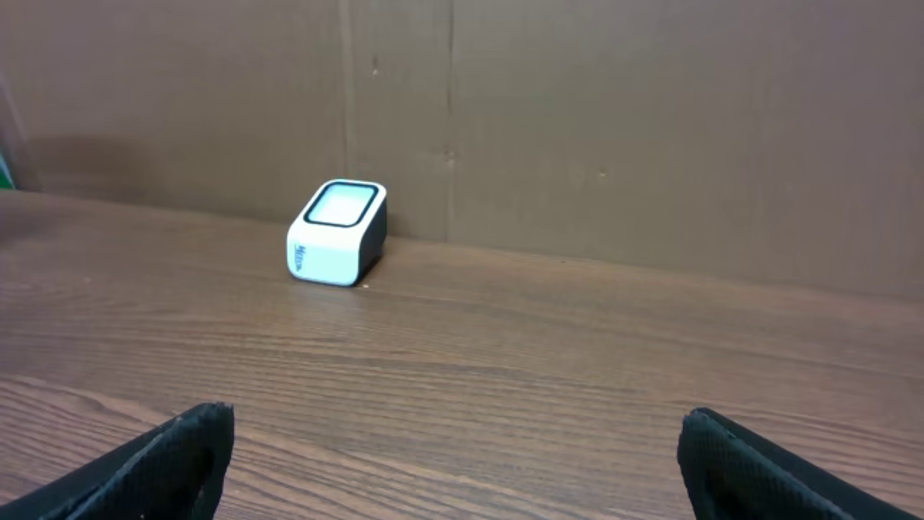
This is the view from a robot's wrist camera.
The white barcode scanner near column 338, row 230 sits 52.2 cm from the camera.
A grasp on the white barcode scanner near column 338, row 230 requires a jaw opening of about 11.4 cm.
